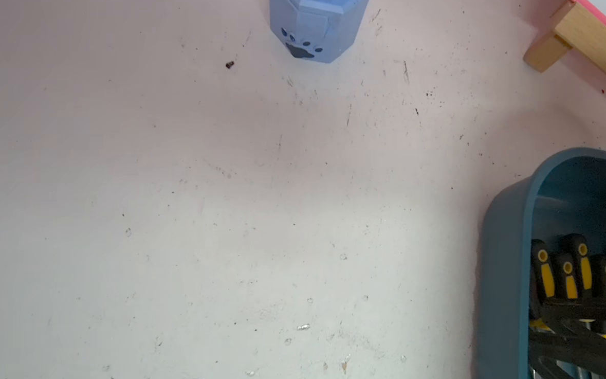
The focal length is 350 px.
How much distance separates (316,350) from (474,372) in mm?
109

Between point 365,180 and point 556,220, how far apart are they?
0.156m

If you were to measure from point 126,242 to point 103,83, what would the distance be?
3.51 inches

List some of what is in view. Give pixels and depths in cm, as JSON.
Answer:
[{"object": "box", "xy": [501, 330], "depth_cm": 18.5}]

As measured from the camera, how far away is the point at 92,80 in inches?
9.14

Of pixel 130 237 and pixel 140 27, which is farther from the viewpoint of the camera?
pixel 140 27

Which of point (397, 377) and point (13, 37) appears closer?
point (397, 377)

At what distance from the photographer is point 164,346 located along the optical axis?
207 millimetres

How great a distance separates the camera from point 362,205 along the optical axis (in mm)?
228

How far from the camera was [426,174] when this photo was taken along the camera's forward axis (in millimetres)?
234

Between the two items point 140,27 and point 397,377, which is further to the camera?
point 140,27

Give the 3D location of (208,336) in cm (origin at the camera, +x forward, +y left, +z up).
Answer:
(20.9, 5.2, -7.9)

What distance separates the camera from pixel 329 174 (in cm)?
23.0

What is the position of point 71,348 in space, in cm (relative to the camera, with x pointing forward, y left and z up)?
(20.5, 11.8, -7.9)

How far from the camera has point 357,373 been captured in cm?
20.9

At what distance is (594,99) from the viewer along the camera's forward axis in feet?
0.841

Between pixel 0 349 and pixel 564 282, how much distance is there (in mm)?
335

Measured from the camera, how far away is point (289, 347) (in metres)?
0.210
